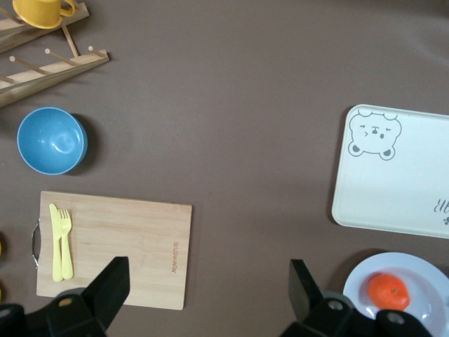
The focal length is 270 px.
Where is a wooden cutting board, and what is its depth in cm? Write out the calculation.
Position in the image: (149, 232)
Edge pixels: (41, 243), (187, 257)
Apparent size = √((187 - 41)² + (257 - 243)²) = 147 px
True size ≈ 32.3 cm
Depth = focal length · true size / apparent size = 270 · 32.3 / 147 = 59.3 cm
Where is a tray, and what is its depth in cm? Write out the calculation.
Position in the image: (391, 185)
Edge pixels: (389, 231), (404, 110)
Apparent size = √((404 - 389)² + (231 - 110)²) = 122 px
True size ≈ 26.9 cm
Depth = focal length · true size / apparent size = 270 · 26.9 / 122 = 59.5 cm
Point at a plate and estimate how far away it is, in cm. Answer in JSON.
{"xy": [428, 284], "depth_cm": 60.4}
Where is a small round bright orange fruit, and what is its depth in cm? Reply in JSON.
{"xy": [387, 291], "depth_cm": 57.1}
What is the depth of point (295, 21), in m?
0.575
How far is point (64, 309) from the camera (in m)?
0.102
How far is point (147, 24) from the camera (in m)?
0.574
